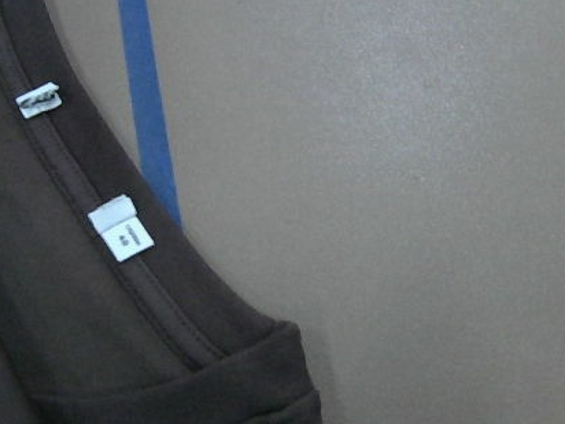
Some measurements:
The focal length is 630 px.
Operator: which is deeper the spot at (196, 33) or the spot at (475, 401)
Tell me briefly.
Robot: That's the spot at (196, 33).
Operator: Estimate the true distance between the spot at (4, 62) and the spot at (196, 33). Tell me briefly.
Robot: Roughly 67 millimeters in a straight line.
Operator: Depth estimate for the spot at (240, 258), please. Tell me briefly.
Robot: Roughly 192 millimeters.
